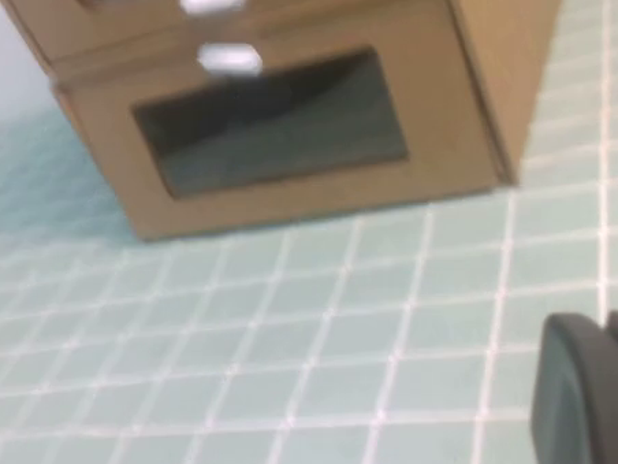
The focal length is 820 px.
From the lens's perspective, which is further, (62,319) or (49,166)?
(49,166)

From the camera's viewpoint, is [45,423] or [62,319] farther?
[62,319]

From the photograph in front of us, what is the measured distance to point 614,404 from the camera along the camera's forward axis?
0.087 meters

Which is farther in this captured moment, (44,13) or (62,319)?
(62,319)

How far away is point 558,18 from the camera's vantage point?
0.673m

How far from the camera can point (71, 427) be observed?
18.63 inches

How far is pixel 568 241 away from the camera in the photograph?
1.447ft

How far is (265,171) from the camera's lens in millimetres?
549

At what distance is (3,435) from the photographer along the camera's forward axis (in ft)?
1.619

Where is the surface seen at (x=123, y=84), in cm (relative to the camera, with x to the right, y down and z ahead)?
(-12.1, -9.7, 53.5)

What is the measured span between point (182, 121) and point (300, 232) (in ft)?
0.353

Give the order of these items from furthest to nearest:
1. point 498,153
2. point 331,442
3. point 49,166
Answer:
point 49,166
point 498,153
point 331,442

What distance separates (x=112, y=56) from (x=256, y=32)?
10.4 cm

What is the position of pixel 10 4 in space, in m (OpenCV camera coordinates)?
(-0.189, -0.144, 0.518)

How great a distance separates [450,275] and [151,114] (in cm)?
22.9

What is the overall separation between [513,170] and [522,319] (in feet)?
0.401

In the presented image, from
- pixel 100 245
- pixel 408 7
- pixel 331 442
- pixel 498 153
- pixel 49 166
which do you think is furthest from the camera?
pixel 49 166

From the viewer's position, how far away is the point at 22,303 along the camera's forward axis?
630mm

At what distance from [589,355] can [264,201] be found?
18.56 inches

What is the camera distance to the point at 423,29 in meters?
0.450

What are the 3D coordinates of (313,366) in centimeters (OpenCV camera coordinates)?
(0.2, 7.1, 43.5)

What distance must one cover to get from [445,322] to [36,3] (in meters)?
0.318

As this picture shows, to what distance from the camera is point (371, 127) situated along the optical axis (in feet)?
1.645
